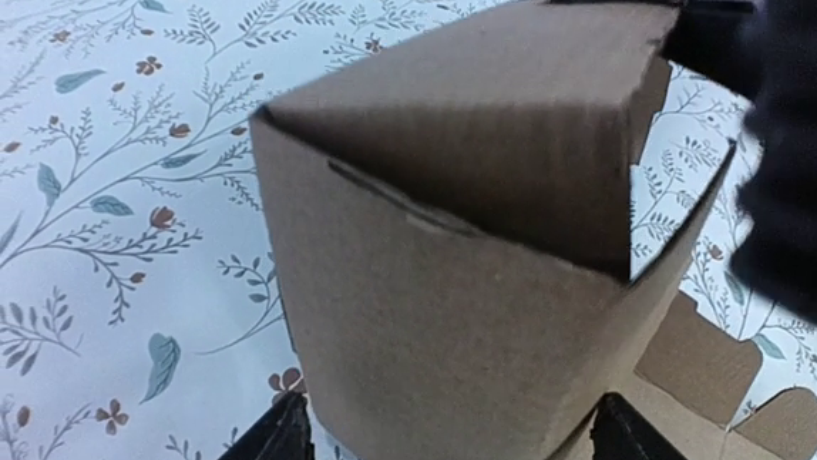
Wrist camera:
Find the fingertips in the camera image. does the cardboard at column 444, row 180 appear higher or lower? Higher
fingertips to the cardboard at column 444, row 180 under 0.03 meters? No
